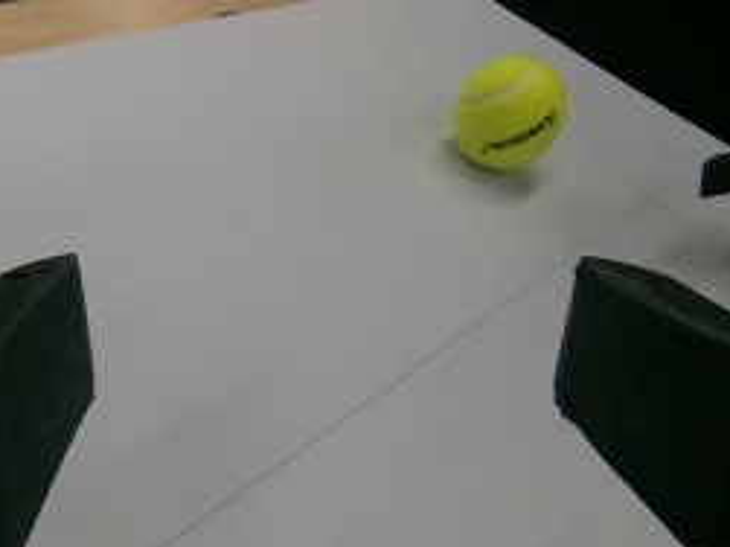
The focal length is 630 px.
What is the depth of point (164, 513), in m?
0.221
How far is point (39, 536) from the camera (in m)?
0.206
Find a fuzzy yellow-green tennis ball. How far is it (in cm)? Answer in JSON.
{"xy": [510, 114], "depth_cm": 36.4}
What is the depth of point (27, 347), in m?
0.084
